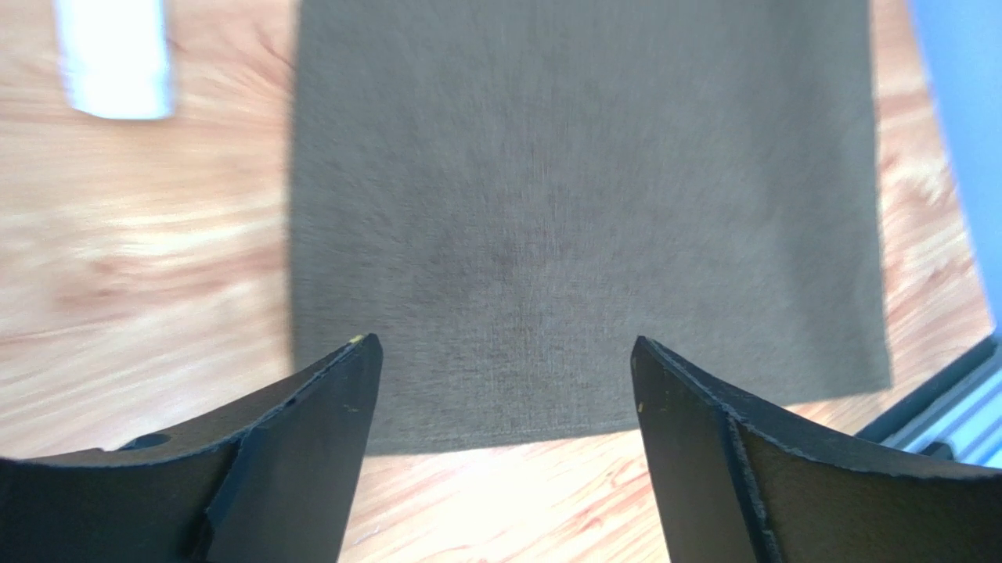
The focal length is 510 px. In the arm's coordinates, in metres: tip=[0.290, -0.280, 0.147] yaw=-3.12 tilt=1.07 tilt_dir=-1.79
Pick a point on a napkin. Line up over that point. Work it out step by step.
Napkin: at (588, 211)
Where the gripper would land: (406, 354)
Error right in the picture ≈ 0.112 m
Error up in the picture ≈ 0.092 m
Picture right, in the arm's axes = (cos(yaw), sin(yaw)) = (cos(-3.12), sin(-3.12)) = (-1.000, -0.022)
Picture up, in the arm's axes = (-sin(yaw), cos(yaw)) = (0.022, -1.000)
Move = error right * picture right + error up * picture up = 0.112 * (-1.000, -0.022) + 0.092 * (0.022, -1.000) = (-0.110, -0.094) m
Target = tip + move = (0.290, -0.280) + (-0.110, -0.094) = (0.180, -0.374) m
Distance to move = sqrt((-0.110)^2 + (-0.094)^2) = 0.145 m
Lined up before moving (within 0.02 m)? 0.145 >= 0.02, so no
